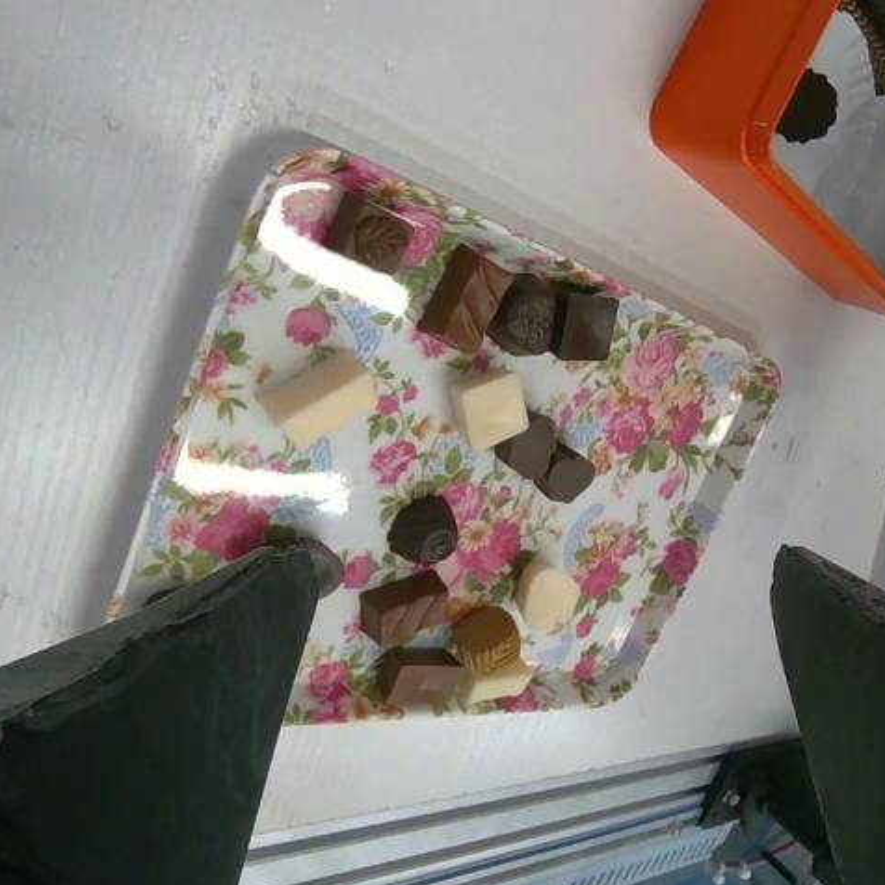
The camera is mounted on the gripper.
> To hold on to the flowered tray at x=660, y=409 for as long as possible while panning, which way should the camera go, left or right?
Right.
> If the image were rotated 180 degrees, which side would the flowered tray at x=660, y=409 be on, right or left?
Left.
